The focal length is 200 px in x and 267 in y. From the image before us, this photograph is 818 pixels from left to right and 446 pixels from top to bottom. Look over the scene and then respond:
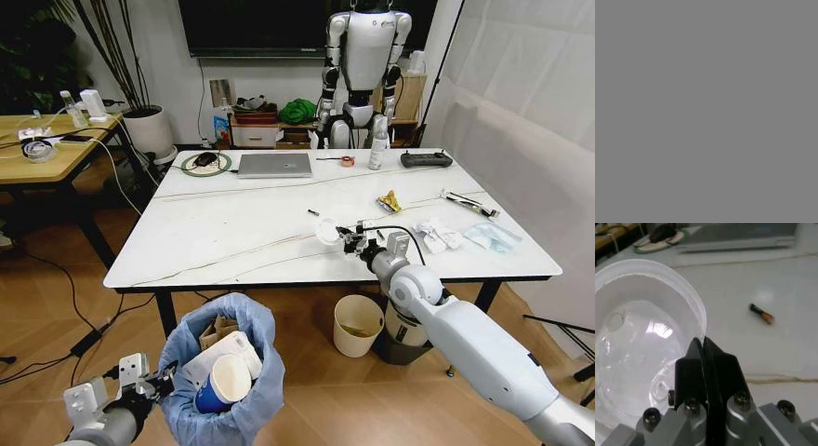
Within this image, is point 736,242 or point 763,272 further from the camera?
point 736,242

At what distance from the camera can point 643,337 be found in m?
0.150

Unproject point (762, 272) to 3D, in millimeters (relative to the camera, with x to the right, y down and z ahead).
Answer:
(104, -89, 401)

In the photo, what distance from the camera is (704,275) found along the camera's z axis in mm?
436

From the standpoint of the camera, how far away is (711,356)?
0.120 metres

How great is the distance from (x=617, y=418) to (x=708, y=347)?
0.077 m

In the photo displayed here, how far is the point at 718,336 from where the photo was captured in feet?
0.929

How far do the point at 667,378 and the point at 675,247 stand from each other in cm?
54.4

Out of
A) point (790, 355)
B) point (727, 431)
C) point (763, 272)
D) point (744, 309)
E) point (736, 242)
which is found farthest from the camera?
point (736, 242)

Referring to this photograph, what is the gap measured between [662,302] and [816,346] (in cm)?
18.6

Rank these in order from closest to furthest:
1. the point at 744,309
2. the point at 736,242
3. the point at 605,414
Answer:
the point at 605,414 → the point at 744,309 → the point at 736,242

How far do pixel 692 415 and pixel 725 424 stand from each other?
0.017 m

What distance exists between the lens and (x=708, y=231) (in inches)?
24.65

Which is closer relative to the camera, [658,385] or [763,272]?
[658,385]

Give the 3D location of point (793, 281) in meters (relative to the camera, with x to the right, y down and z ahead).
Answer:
(0.144, -0.065, 0.356)

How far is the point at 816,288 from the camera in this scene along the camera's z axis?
1.083ft

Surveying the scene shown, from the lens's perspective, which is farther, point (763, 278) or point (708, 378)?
point (763, 278)

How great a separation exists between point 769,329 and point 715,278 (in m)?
0.175

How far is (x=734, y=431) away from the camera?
8.8cm

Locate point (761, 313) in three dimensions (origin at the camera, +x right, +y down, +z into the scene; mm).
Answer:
(76, -22, 295)

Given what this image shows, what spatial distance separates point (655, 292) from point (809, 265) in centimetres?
33.4

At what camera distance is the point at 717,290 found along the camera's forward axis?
0.380 meters

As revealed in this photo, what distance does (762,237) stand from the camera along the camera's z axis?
488 mm
